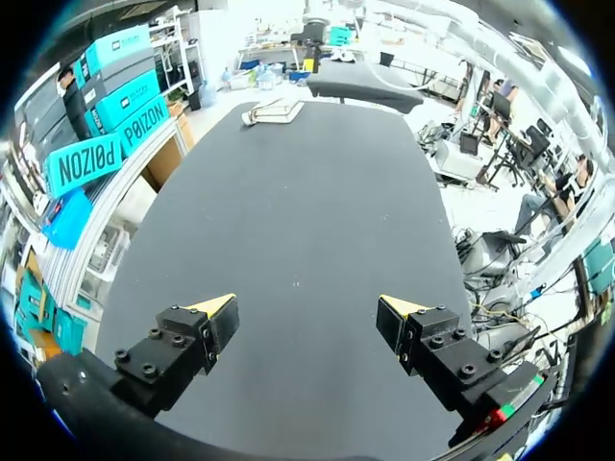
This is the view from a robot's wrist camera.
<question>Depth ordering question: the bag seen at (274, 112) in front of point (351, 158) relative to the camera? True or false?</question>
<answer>false</answer>
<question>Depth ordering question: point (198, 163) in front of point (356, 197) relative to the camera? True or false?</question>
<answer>false</answer>
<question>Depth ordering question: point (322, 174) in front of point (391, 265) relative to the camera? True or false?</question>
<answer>false</answer>
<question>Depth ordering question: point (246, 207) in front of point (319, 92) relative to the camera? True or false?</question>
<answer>true</answer>
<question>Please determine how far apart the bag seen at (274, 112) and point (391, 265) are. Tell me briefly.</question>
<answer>Estimated: 59.7 cm.</answer>
